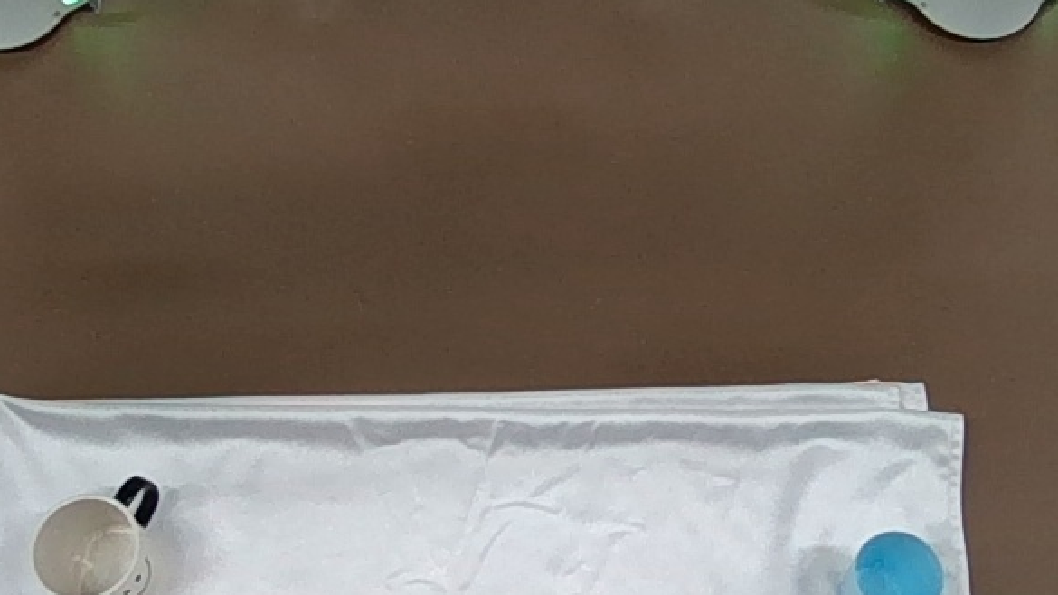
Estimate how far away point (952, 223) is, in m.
1.19
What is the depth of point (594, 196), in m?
1.20
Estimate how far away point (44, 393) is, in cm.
112.5
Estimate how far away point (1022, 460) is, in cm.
109.7
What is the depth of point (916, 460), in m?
1.08
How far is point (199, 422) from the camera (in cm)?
110.8
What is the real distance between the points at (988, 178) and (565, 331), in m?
0.46
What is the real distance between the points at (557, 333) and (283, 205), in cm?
31.1
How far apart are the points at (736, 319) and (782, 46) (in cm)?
32.4
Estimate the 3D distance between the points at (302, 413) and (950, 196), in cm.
67.5
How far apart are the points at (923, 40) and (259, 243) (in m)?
0.73
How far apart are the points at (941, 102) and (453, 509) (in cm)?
66.0
